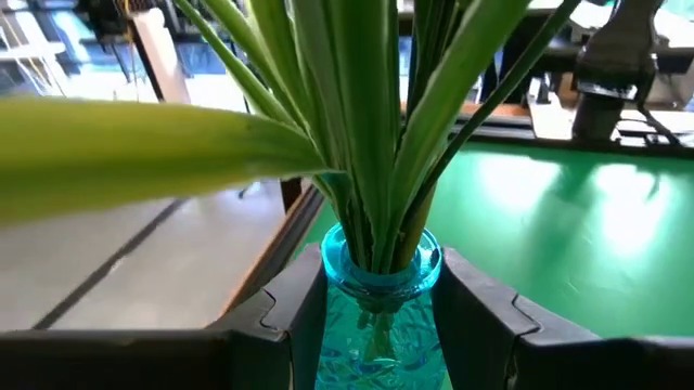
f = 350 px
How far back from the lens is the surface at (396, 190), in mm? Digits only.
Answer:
79
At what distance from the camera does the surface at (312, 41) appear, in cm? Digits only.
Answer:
6.2
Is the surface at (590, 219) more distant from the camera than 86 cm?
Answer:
no
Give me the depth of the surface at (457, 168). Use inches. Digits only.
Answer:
20.1
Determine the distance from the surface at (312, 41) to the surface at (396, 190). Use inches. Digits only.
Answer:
1.4
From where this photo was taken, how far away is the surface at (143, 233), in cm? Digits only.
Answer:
178.9
